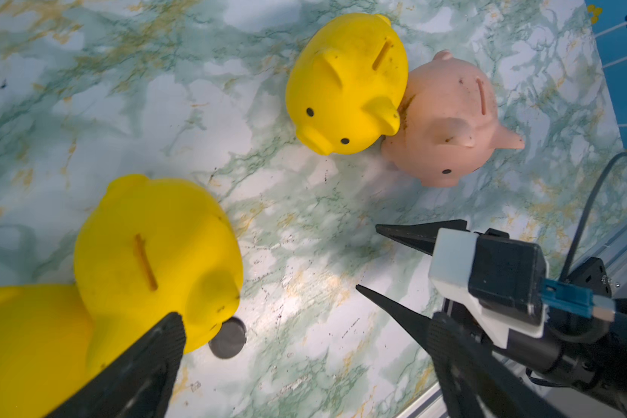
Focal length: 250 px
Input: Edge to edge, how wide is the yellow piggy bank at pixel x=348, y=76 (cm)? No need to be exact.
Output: 10 centimeters
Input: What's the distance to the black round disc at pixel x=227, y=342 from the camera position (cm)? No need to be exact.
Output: 25 centimeters
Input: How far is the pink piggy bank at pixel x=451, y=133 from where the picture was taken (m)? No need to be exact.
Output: 0.21 meters
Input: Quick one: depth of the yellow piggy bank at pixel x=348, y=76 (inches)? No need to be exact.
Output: 7 inches
